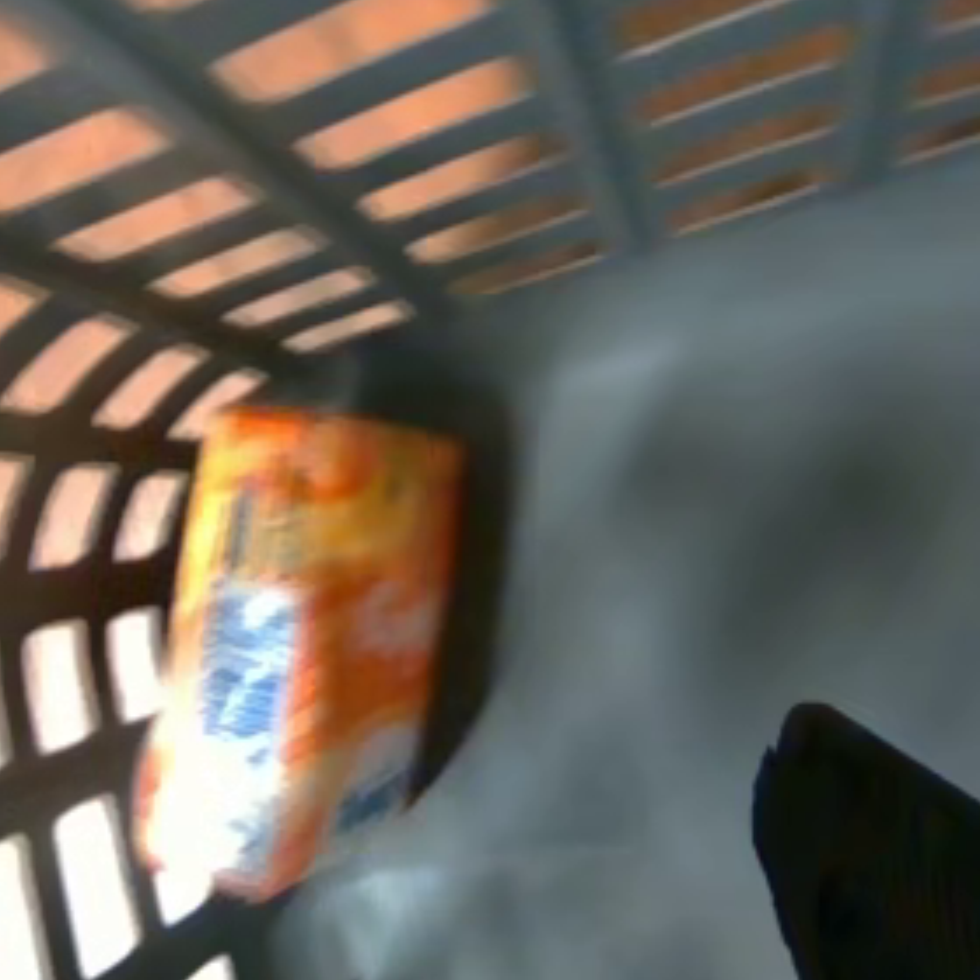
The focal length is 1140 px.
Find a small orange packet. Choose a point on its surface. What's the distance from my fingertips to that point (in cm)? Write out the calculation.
Where the fingertips would meet: at (313, 768), depth ≈ 9.5 cm
Small orange packet: at (320, 533), depth ≈ 18.0 cm
Forward = object depth - fingertip depth = 18.0 - 9.5 = 8.5 cm
Right of the fingertips ≈ 0.0 cm
Down from the fingertips ≈ -0.7 cm
Distance = √(forward² + right² + down²) = √(8.5² + 0.0² + (-0.7)²) = 8.5 cm
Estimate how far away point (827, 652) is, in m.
0.196
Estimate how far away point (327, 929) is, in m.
0.219
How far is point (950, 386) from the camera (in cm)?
19.4
